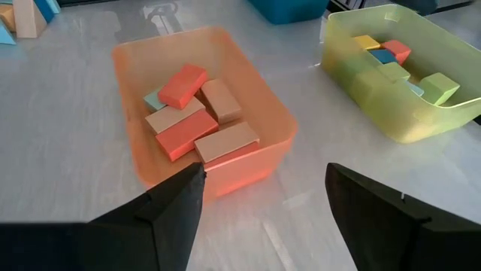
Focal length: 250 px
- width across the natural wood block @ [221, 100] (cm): 3.0
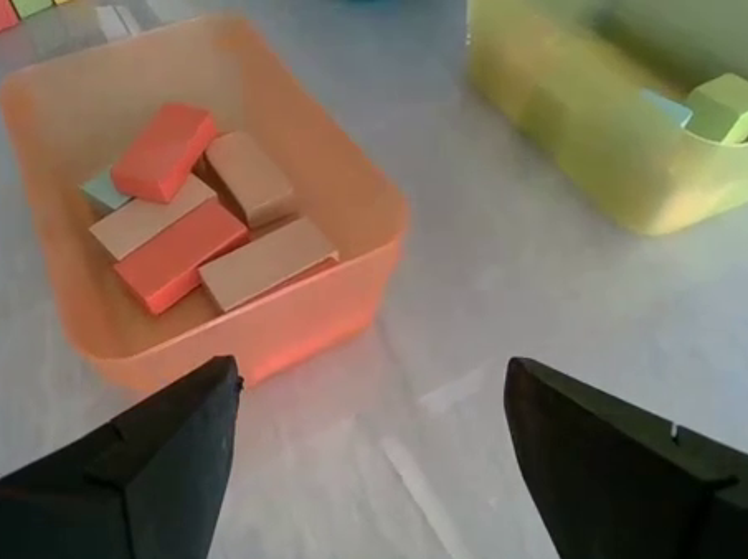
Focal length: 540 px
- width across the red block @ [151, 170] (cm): 3.3
